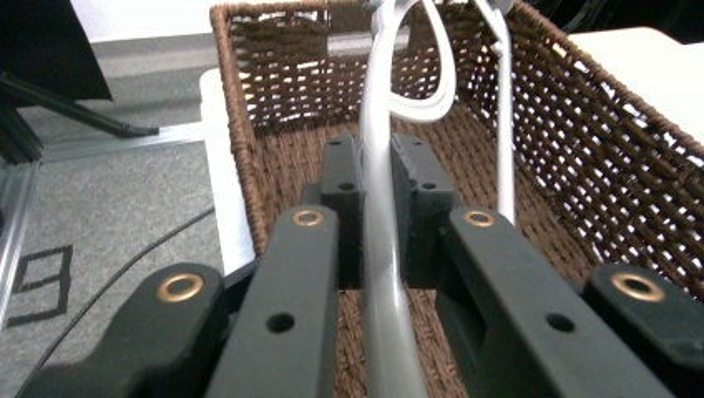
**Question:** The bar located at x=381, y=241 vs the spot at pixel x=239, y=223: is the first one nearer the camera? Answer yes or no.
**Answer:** Yes.

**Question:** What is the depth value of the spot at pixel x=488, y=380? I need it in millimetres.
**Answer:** ~62mm.

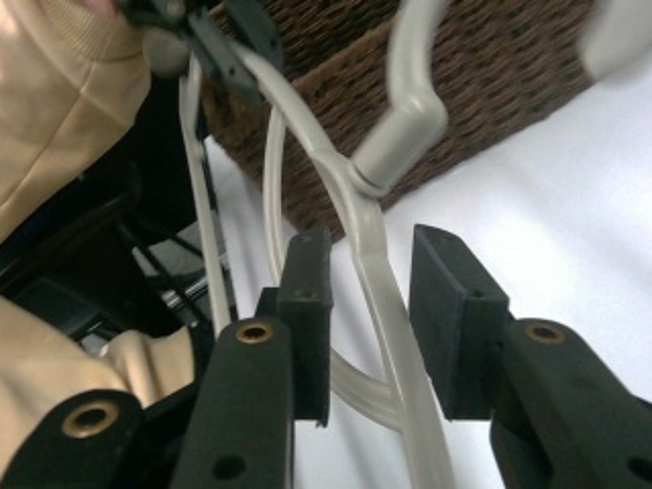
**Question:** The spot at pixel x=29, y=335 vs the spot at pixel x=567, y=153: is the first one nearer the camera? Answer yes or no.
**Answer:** No.

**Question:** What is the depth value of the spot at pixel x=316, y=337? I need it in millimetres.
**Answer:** ~77mm.

